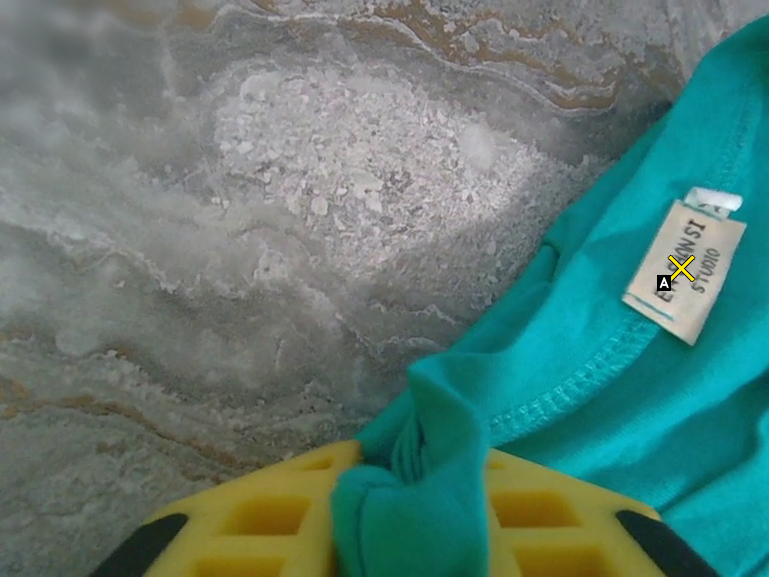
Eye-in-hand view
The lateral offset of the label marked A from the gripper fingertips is 5.9 centimetres to the right.
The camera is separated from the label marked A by 9.7 centimetres.
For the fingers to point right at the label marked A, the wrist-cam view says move up.
